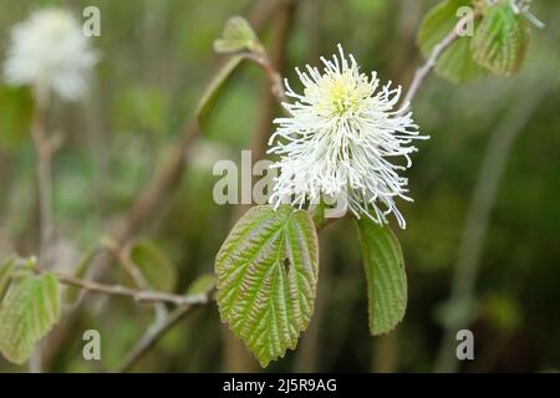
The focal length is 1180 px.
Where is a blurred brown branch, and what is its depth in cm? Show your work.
Pixel: (483, 214)
Edges: (438, 371), (523, 92)
Size in the image = sqrt((523 - 438)^2 + (371 - 92)^2) = 292 px
Physical size: about 14.1 cm
Distance from the camera = focal length * physical size / size in the image = 1180 * 14.1 / 292 = 57.0 cm
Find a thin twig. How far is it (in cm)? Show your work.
Pixel: (131, 291)
Edges: (56, 279), (207, 302)
Size in the image = sqrt((207 - 56)^2 + (302 - 279)^2) = 153 px
Physical size: about 4.3 cm
Distance from the camera = focal length * physical size / size in the image = 1180 * 4.3 / 153 = 33.2 cm
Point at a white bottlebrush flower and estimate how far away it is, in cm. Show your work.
Pixel: (344, 141)
Edges: (322, 57), (361, 215)
Size in the image = sqrt((361 - 322)^2 + (215 - 57)^2) = 163 px
Physical size: about 3.8 cm
Distance from the camera = focal length * physical size / size in the image = 1180 * 3.8 / 163 = 27.5 cm
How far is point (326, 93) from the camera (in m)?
0.277
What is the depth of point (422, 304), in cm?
63.3
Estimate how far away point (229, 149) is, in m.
0.725
